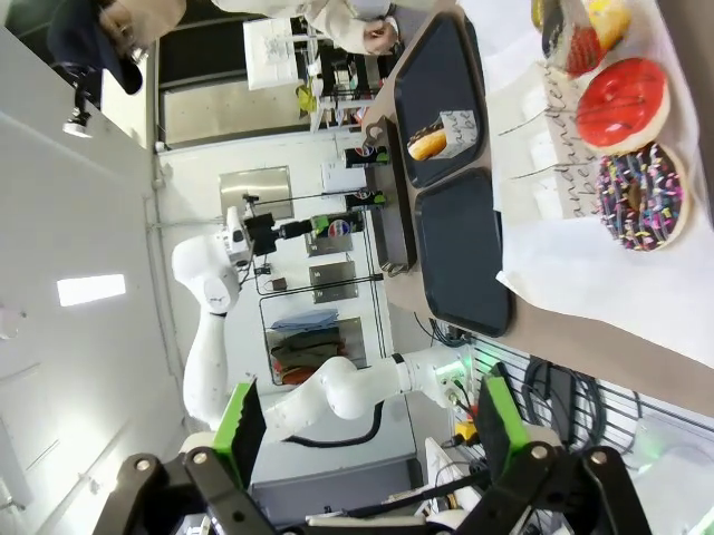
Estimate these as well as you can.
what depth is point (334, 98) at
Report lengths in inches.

About 98 inches.

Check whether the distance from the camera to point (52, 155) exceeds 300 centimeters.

No.

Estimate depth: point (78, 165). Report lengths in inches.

About 91 inches.

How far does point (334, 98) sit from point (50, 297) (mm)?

About 2168 millimeters.

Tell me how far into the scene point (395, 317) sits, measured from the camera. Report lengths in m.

About 3.83 meters.

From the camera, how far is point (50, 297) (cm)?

About 194 centimeters.

